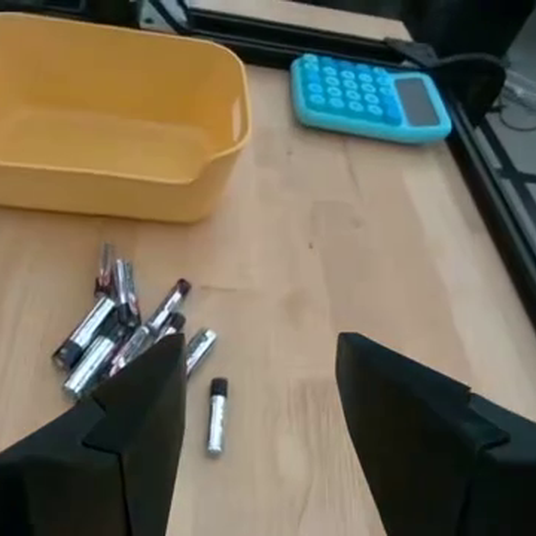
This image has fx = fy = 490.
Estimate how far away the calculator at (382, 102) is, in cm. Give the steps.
Real size: about 15.8 cm
Edge pixels: (292, 87), (447, 113)
Size in the image = sqrt((447 - 292)^2 + (113 - 87)^2) = 157 px
Distance from the camera = focal length * real size / size in the image = 490 * 15.8 / 157 = 49.3 cm
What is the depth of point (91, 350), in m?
0.277
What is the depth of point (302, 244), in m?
0.372
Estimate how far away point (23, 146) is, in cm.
38.7
